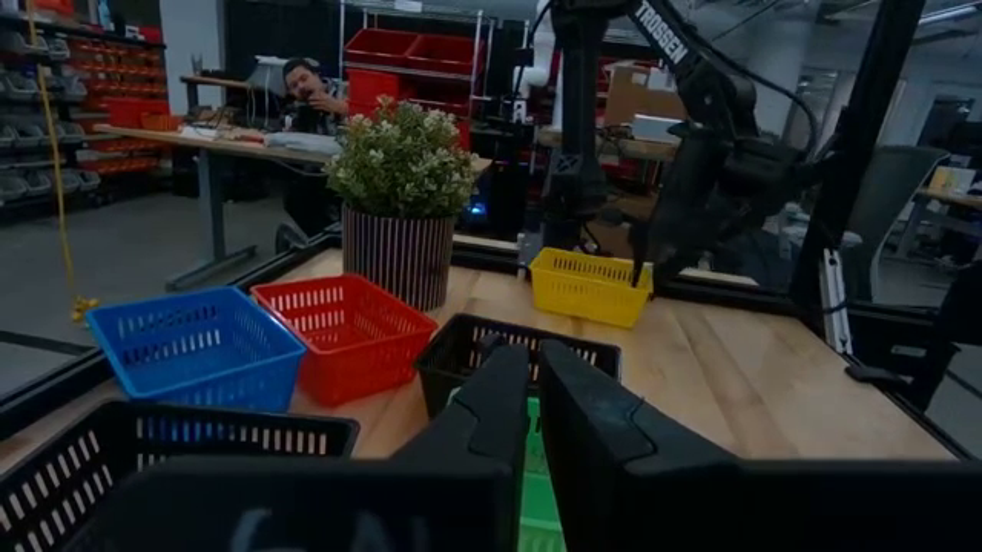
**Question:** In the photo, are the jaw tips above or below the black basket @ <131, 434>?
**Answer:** Above

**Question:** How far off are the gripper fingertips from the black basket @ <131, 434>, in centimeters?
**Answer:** 30.1 cm

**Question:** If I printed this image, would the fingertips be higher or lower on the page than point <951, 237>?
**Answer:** Lower

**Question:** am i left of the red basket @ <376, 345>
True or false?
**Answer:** False

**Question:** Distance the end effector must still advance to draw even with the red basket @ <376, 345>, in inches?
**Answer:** 11.1 in

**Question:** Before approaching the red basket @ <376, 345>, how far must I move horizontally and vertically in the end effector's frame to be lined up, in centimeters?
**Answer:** Left: 11.2 cm, then down: 14.1 cm

